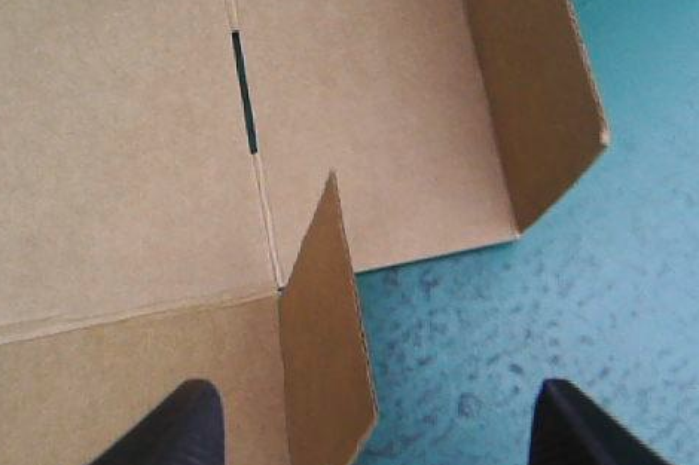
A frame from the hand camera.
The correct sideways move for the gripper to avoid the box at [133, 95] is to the right.
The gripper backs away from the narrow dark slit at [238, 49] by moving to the right.
